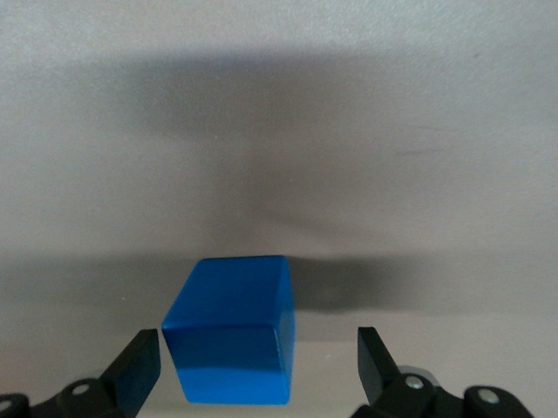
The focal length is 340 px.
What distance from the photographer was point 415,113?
0.14 m

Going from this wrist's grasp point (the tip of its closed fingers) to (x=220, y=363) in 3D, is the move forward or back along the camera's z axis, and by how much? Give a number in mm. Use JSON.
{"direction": "back", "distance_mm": 23}

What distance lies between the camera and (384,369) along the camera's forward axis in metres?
0.11

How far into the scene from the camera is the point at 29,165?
16.8 centimetres

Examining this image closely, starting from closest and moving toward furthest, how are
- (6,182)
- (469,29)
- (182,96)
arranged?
(469,29)
(182,96)
(6,182)

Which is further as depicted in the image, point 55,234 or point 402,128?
point 55,234

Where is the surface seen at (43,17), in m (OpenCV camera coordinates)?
(-0.098, -0.079, 0.138)

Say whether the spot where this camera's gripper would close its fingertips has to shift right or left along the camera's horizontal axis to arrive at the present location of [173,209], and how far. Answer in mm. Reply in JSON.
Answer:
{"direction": "left", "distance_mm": 44}

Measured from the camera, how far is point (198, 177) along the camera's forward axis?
0.16 metres

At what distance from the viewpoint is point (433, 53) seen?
0.429 ft

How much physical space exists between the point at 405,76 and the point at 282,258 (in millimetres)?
100

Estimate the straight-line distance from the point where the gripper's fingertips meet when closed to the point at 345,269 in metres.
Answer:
0.05

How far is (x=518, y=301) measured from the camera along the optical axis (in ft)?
0.57

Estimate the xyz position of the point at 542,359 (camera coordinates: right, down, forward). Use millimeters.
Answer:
(147, 84, 189)

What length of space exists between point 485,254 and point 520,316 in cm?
4.6

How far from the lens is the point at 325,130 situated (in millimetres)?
147

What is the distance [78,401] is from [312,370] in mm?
144

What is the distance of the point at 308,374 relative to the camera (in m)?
0.21

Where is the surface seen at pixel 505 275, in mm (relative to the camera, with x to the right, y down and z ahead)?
(113, 33, 169)

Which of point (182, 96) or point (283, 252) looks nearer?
point (182, 96)

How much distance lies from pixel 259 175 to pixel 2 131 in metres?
0.13

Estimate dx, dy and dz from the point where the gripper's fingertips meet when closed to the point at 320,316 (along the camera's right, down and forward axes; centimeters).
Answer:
(3.3, 0.0, 2.7)

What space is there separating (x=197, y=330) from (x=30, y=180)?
0.393 ft

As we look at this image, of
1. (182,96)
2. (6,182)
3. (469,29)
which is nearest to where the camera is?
(469,29)

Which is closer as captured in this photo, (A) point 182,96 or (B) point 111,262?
(A) point 182,96

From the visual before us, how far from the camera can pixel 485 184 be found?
0.15 metres

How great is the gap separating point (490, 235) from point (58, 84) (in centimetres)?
21.1
